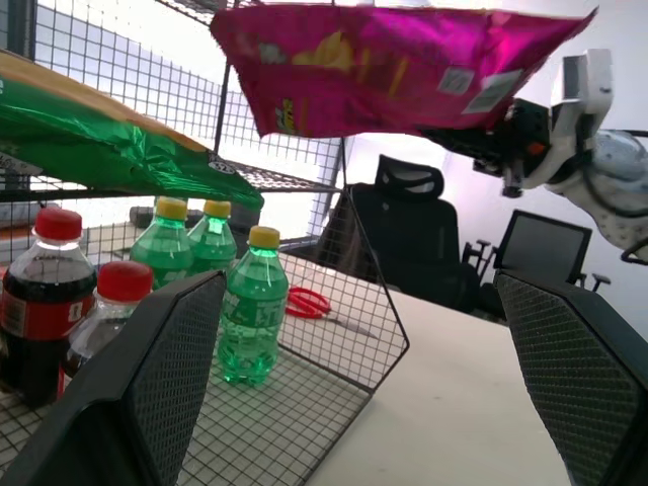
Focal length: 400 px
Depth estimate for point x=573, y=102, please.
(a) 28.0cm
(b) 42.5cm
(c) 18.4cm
(a) 28.0cm
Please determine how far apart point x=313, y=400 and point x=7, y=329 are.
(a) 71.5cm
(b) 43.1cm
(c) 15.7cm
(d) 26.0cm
(d) 26.0cm
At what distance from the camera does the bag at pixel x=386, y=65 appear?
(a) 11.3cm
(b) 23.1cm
(b) 23.1cm
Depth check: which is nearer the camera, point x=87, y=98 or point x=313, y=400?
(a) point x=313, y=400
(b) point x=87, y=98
(b) point x=87, y=98
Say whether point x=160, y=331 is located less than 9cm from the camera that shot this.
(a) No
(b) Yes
(b) Yes
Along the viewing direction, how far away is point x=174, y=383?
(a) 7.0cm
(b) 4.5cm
(a) 7.0cm
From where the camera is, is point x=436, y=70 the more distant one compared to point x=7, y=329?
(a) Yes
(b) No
(b) No
